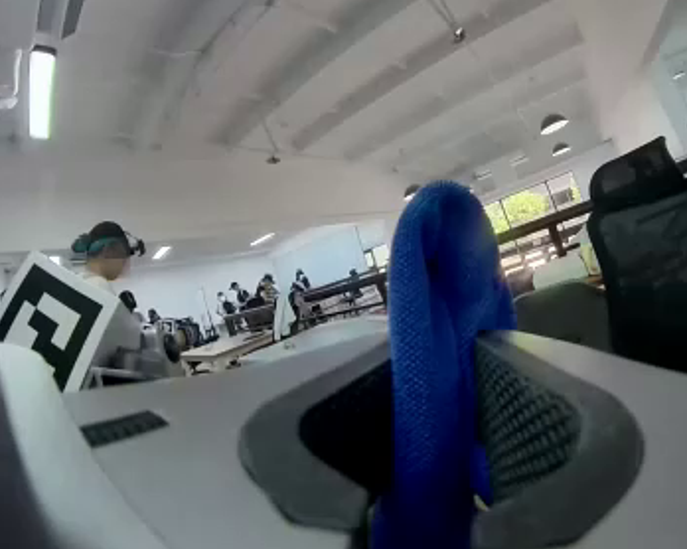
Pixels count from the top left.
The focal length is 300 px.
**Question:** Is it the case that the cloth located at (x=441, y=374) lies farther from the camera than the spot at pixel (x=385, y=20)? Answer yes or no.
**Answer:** No

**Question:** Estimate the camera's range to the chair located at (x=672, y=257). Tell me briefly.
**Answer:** Estimated at 53.3 centimeters.

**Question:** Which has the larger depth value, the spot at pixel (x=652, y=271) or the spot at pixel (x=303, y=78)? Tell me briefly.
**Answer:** That's the spot at pixel (x=303, y=78).

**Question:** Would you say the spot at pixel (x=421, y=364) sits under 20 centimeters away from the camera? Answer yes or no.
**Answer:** Yes

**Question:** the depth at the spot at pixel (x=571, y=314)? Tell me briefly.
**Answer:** That's 89.6 centimeters.

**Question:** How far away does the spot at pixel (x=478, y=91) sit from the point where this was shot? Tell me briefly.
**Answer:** About 401.5 centimeters from the camera.

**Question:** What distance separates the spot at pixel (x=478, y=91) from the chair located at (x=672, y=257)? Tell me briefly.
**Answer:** Close to 480.6 centimeters.

